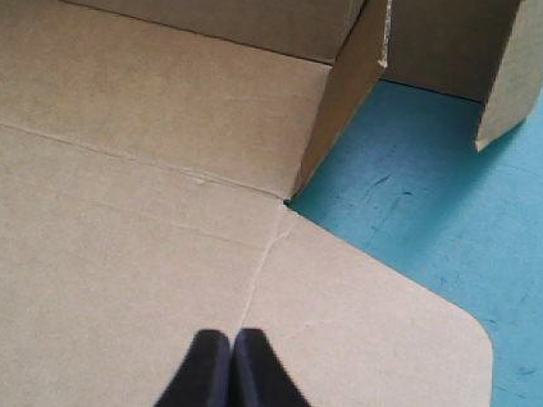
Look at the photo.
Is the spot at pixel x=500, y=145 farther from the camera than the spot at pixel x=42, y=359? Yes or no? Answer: yes
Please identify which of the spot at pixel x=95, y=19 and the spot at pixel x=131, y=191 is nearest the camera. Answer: the spot at pixel x=131, y=191
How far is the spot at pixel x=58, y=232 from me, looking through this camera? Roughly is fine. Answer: approximately 11 inches
